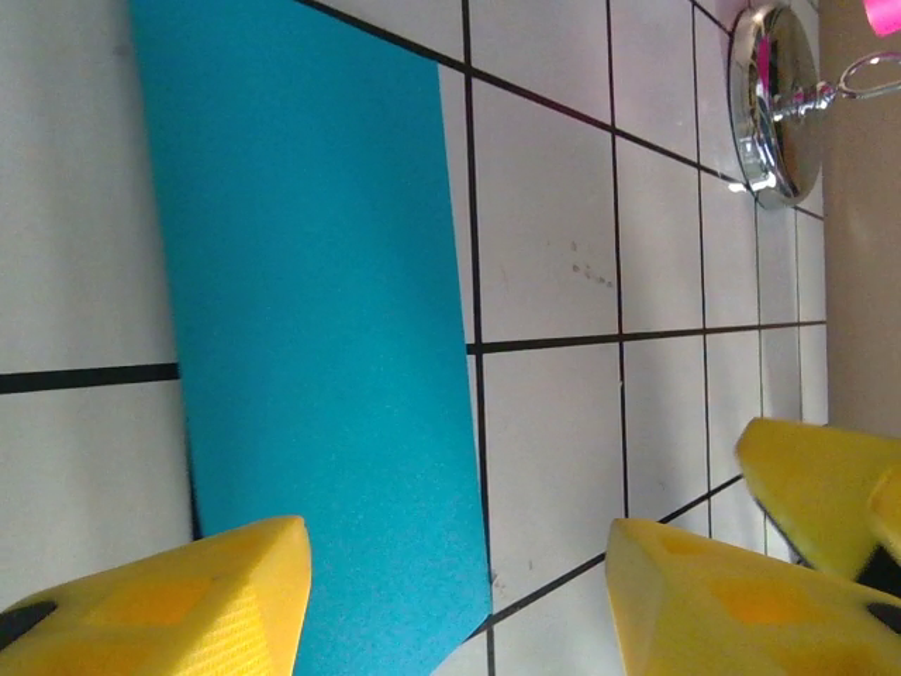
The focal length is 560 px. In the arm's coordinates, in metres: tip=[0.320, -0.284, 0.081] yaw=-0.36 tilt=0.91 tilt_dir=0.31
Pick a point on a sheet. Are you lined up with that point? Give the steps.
Sheet: at (310, 324)
Where the gripper would land, going straight down: (260, 484)
Error right in the picture ≈ 0.014 m
Error up in the picture ≈ 0.043 m
Picture right, in the arm's axes = (cos(yaw), sin(yaw)) = (cos(-0.36), sin(-0.36)) = (0.936, -0.352)
Picture up, in the arm's axes = (-sin(yaw), cos(yaw)) = (0.352, 0.936)
Move = error right × picture right + error up × picture up = 0.014 × (0.936, -0.352) + 0.043 × (0.352, 0.936) = (0.028, 0.035) m
Target = tip + move = (0.320, -0.284) + (0.028, 0.035) = (0.348, -0.249) m
Length of the move = √(0.028² + 0.035²) = 0.045 m
Lined up (within 0.02 m)? 0.045 ≥ 0.02, so no
